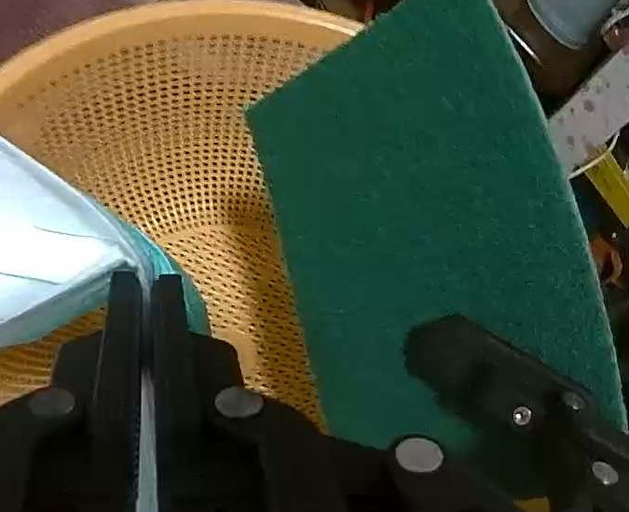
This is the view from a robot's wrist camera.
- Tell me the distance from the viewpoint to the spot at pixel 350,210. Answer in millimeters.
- about 175 millimeters
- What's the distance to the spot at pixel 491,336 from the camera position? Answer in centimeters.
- about 14.8 centimeters
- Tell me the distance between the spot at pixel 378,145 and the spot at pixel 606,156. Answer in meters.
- about 0.779 meters
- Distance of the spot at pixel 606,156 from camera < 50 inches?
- yes
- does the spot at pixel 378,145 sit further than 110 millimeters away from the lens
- yes
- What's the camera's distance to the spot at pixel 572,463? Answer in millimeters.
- about 117 millimeters
